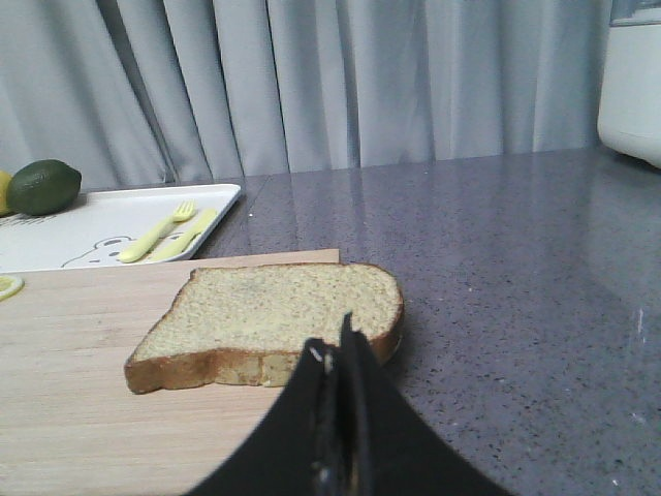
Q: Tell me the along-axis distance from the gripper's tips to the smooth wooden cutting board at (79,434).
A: 9.1 centimeters
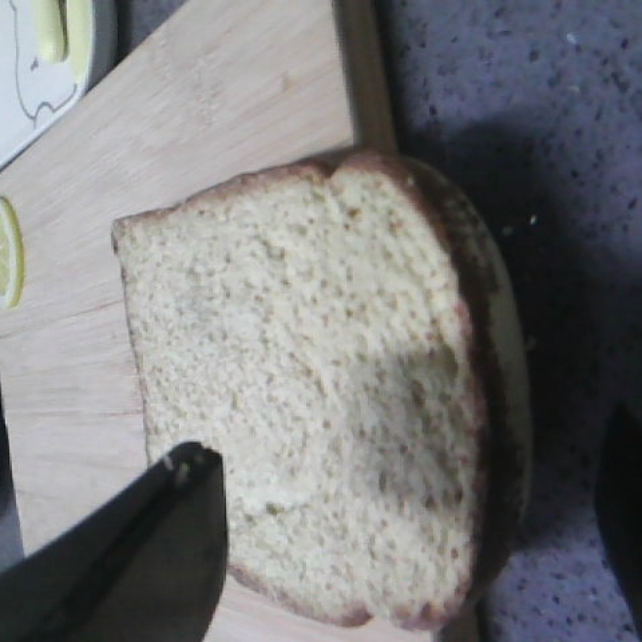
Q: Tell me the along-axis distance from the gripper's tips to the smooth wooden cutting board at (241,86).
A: 11.1 centimeters
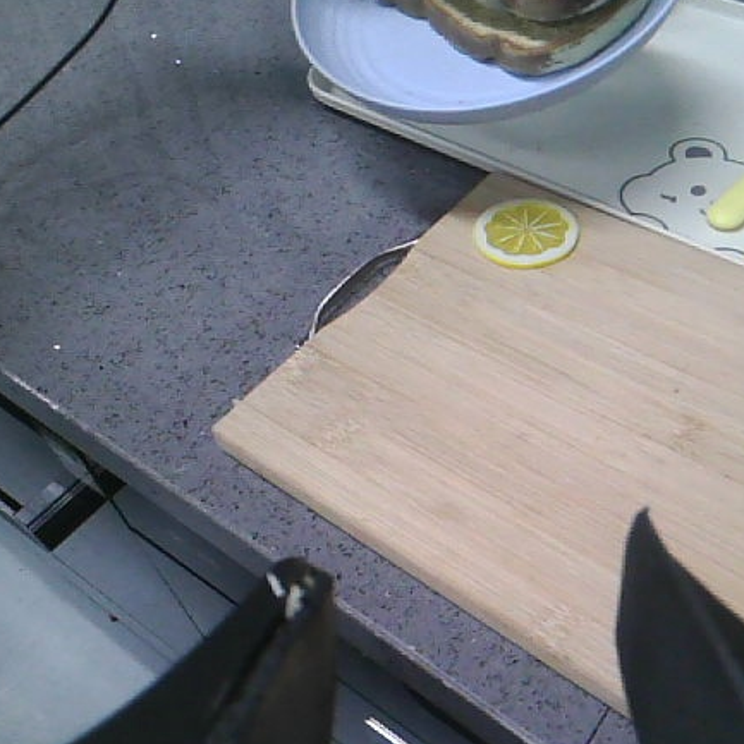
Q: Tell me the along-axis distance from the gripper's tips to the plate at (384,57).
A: 43.1 centimeters
